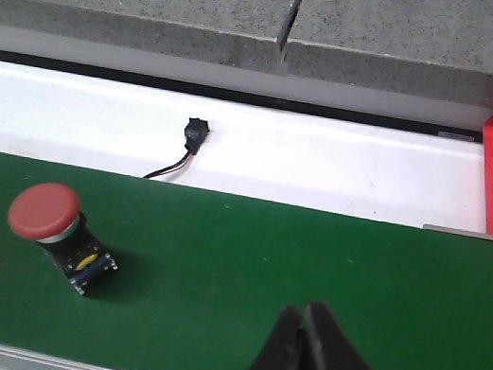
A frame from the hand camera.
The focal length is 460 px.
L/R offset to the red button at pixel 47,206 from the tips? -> It's 143 millimeters to the left.
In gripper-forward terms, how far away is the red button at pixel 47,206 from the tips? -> About 145 millimeters.
